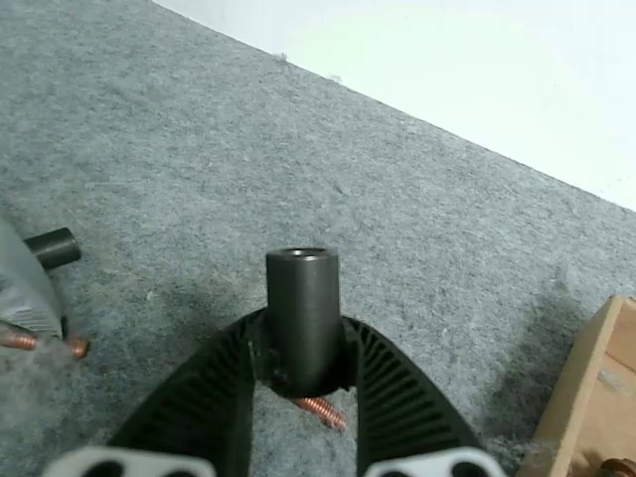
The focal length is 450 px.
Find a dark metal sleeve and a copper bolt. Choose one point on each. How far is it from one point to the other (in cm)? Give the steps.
Dark metal sleeve: pixel (303, 318), depth ≈ 11.3 cm
Copper bolt: pixel (319, 406), depth ≈ 19.9 cm
Offset across the image ≈ 5.4 cm
Depth offset = 19.9 − 11.3 = 8.6 cm
Straight-line distance = √(offset across the image² + depth offset²) = √(5.4² + 8.6²) = 10.2 cm
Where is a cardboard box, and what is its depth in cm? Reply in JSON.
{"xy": [577, 411], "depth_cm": 18.8}
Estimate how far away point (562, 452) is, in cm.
17.2
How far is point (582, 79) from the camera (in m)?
0.367
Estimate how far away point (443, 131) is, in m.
0.428
